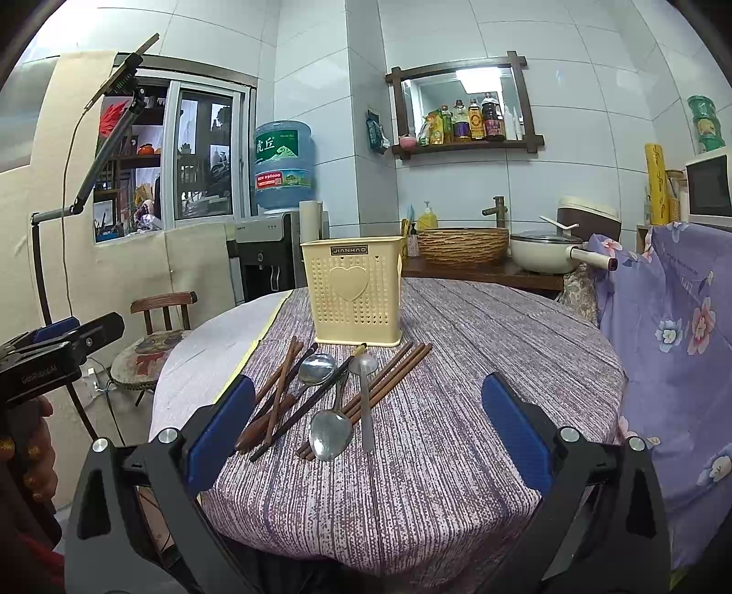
The distance of the woven basket at pixel [446, 246] from the purple striped cloth at pixel [443, 506] is about 92.0 centimetres.
Side to side, the width of the cream perforated holder at pixel [354, 275] is about 13.4 centimetres.
In terms of distance to the camera, between the cream perforated holder at pixel [354, 275] and the woven basket at pixel [446, 246] the larger belongs to the woven basket.
